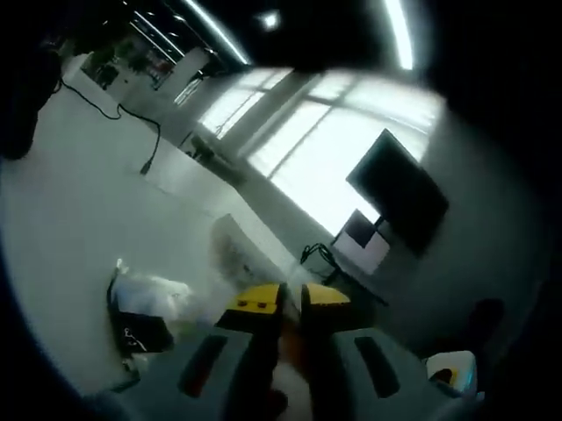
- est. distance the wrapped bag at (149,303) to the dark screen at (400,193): 108 centimeters
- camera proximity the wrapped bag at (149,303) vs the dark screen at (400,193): The wrapped bag
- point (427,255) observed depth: 83 centimeters
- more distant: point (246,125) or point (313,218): Point (246,125)
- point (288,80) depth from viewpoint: 256 centimeters
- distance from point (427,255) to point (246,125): 265 centimeters
